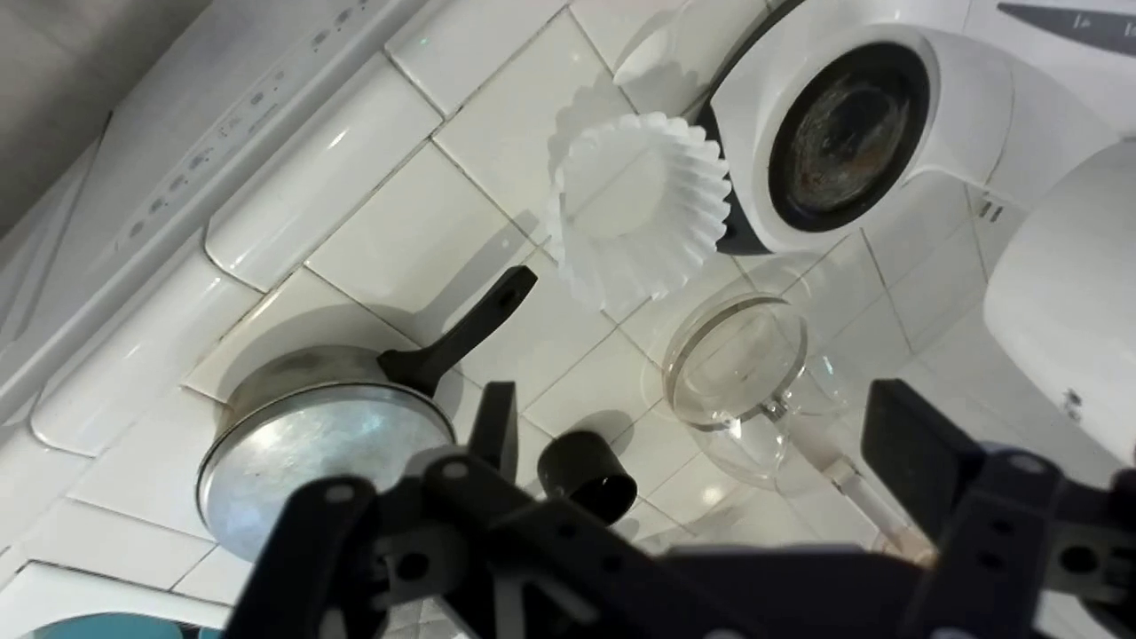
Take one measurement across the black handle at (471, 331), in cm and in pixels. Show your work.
Actual size ~ 10.2 cm
Endpoints: (394, 383), (527, 294)
Apparent size = sqrt((527 - 394)**2 + (383 - 294)**2) = 160 px
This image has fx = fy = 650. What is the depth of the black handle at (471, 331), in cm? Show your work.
Distance = focal length * actual size / apparent size = 650 * 10.2 / 160 = 41.4 cm
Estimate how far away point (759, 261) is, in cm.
56.7
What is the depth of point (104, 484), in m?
0.427
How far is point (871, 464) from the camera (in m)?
0.156
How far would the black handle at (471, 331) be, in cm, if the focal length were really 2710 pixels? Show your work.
Distance = focal length * actual size / apparent size = 2710 * 10.2 / 160 = 172.8 cm
